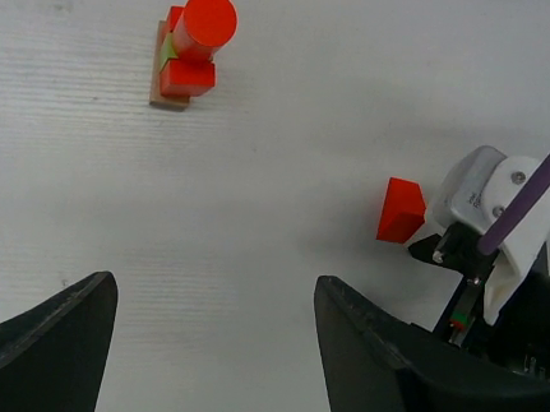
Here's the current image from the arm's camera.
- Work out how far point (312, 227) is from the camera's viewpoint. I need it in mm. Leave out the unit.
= 373
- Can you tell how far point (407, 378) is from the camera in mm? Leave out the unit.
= 74
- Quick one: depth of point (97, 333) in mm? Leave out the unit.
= 129
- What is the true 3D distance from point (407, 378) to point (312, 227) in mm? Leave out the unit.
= 299
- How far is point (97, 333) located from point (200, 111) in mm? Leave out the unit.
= 235
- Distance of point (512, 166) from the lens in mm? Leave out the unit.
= 222
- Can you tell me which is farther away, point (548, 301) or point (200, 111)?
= point (200, 111)
